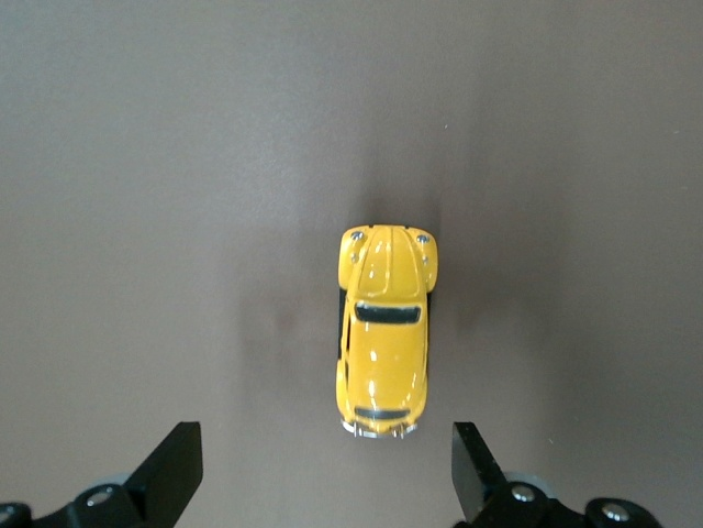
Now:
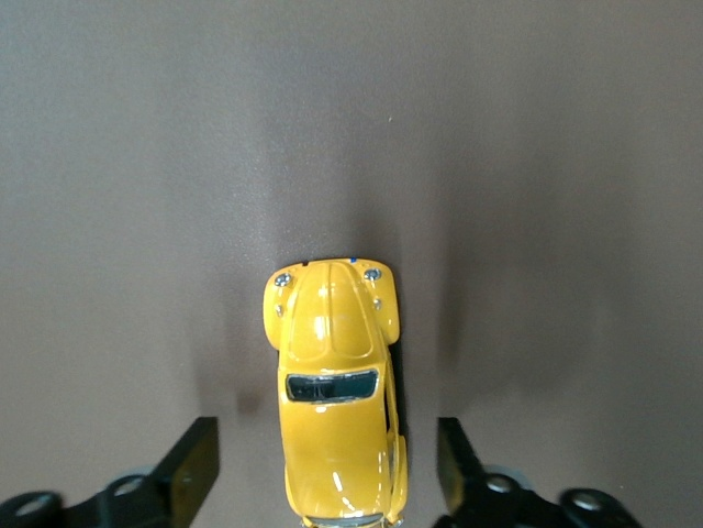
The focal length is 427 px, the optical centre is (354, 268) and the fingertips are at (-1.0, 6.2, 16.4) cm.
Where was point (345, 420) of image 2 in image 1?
[395, 339]
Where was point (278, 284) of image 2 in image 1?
[353, 238]
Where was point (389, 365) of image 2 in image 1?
[426, 305]
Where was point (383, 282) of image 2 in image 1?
[429, 245]
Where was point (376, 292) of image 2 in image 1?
[424, 251]
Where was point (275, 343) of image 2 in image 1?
[344, 280]
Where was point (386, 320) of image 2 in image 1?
[428, 273]
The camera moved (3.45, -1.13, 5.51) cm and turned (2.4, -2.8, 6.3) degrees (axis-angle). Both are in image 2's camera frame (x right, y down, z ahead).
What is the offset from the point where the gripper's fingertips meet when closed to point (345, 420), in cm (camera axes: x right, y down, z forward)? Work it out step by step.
Same point in image 1: (395, 339)
Lens distortion: small
Without the rotation = (395, 339) rotated by (-2.4, 2.8, -6.3) degrees = (425, 352)
Shift in x = 425 - 345 = 80 px
Pixels from centre = 425 - 354 = 71 px
Depth = (focal length · move right - pixels from centre · move ahead) / shift = (427 · 3.45 - 71 · 5.51) / 80 = (1473.15 - 391.21) / 80 = 1081.94 / 80 = 13.5 cm
Right of the camera = (x - centre x) · depth / focal length = (345 - 354) · 13.5 / 427 = -0.3 cm
Down from the camera = (y - centre y) · depth / focal length = (420 - 268) · 13.5 / 427 = 4.8 cm
Offset = (right, down, depth) - fingertips = (-0.3, 4.8, 13.5) - (-1.0, 6.2, 16.4) = (0.7, -1.4, -2.9) cm
Between the fingers? maybe
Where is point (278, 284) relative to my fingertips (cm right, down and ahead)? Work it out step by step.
Same point in image 1: (353, 238)
Lens distortion: small
Without the rotation = (353, 238) rotated by (-2.4, 2.8, -6.3) degrees = (372, 255)
Shift in x = 372 - 278 = 94 px
Pixels from centre = 372 - 354 = 18 px
Depth = (focal length · move right - pixels from centre · move ahead) / shift = (427 · 3.45 - 18 · 5.51) / 94 = (1473.15 - 99.18) / 94 = 1373.97 / 94 = 14.6 cm
Right of the camera = (x - centre x) · depth / focal length = (278 - 354) · 14.6 / 427 = -2.6 cm
Down from the camera = (y - centre y) · depth / focal length = (284 - 268) · 14.6 / 427 = 0.5 cm
Offset = (right, down, depth) - fingertips = (-2.6, 0.5, 14.6) - (-1.0, 6.2, 16.4) = (-1.6, -5.7, -1.8) cm
Between the fingers? no
